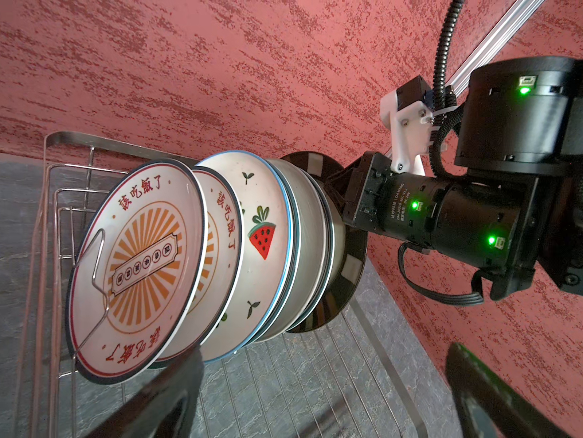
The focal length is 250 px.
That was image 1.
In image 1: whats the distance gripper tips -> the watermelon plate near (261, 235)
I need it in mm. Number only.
167

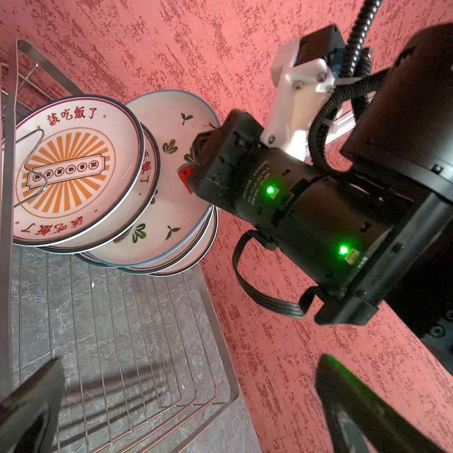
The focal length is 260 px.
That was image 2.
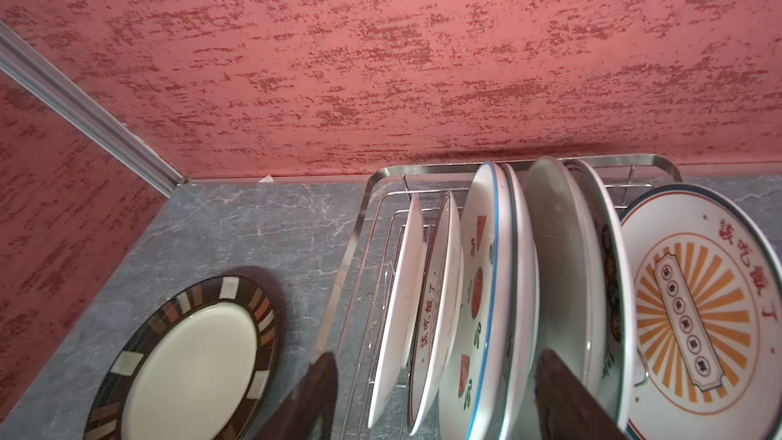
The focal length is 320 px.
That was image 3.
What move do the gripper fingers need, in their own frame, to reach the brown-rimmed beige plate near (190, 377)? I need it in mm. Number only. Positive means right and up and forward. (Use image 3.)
[-281, -255, +176]

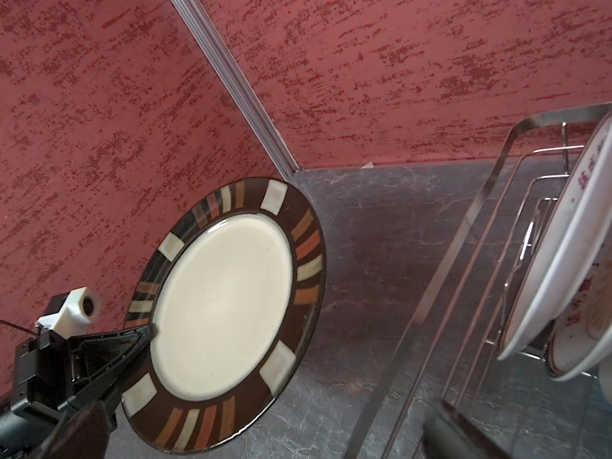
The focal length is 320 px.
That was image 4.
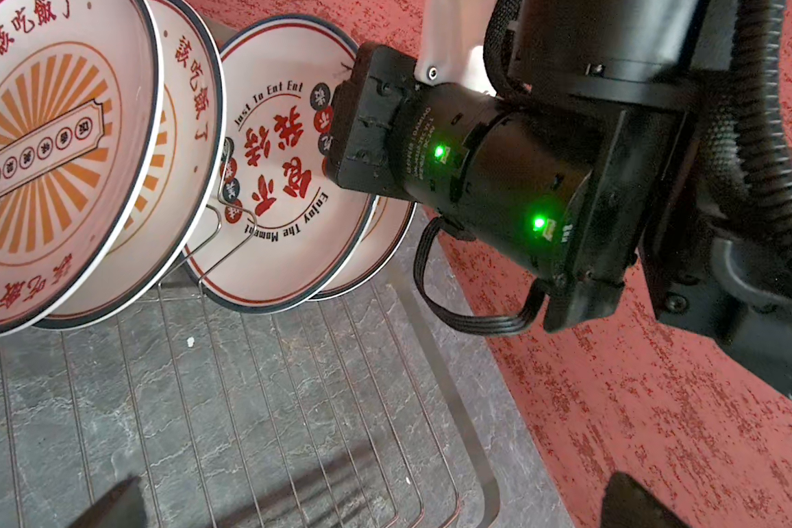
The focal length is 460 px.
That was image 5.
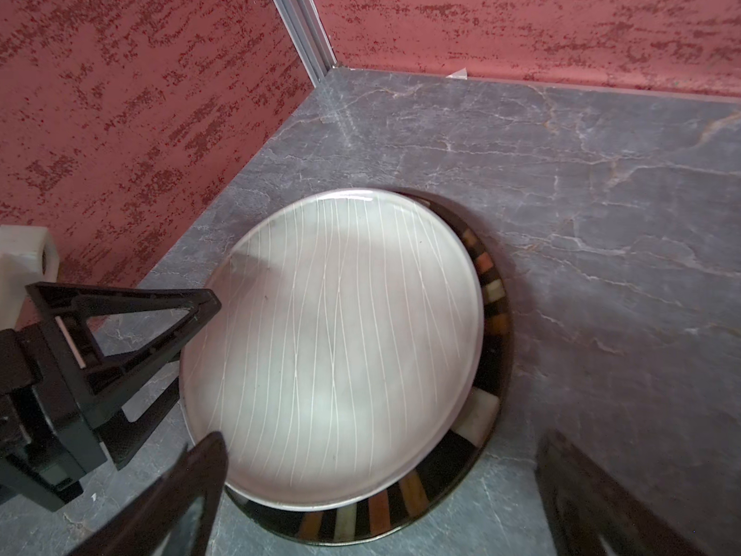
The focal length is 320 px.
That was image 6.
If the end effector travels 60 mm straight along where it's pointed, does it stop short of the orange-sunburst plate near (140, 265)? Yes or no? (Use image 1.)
Yes.

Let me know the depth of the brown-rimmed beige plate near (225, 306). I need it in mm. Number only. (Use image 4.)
279

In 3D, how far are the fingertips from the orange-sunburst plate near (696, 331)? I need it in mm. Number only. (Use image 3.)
217

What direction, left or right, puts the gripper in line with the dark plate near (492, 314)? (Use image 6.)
right

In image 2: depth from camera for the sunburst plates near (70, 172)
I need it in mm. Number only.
272

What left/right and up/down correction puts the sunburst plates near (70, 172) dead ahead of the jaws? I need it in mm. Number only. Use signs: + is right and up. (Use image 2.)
[-127, +12]

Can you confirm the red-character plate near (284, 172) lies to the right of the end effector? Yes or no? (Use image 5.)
No.

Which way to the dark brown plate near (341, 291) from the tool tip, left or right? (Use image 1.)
right

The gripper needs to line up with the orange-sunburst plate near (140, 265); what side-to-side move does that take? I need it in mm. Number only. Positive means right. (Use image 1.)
-168

